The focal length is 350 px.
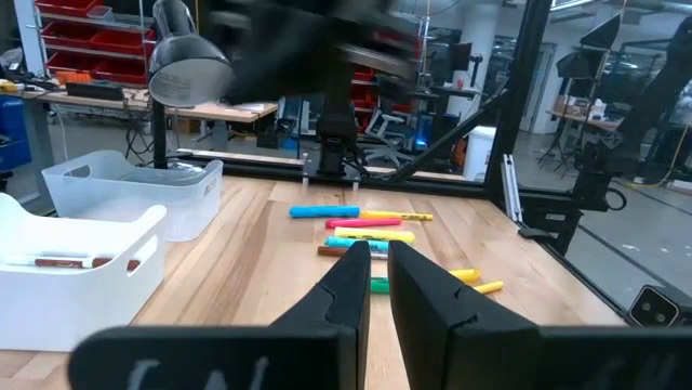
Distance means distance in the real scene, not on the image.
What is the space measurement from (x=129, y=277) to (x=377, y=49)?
287mm

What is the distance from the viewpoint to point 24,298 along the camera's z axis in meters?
0.264

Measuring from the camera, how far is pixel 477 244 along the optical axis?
0.572 m

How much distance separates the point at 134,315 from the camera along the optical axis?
335 mm

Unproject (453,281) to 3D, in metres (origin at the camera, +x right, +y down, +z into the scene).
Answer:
(0.023, 0.018, 0.077)

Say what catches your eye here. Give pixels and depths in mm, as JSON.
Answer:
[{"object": "white bin", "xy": [65, 275], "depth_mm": 257}]

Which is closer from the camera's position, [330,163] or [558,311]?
[558,311]

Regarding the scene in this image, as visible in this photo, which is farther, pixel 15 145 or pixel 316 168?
pixel 15 145

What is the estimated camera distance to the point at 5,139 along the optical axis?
8.608ft

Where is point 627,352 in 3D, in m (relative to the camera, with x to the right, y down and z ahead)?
(0.029, 0.016, 0.036)

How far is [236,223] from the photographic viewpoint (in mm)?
544

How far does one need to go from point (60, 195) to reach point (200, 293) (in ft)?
0.820

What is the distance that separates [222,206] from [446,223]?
39.7 centimetres

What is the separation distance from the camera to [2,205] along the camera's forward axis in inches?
14.58

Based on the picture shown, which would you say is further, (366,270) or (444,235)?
(444,235)

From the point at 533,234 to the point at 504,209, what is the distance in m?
0.138

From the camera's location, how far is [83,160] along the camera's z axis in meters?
0.507

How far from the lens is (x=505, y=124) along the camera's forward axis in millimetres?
732
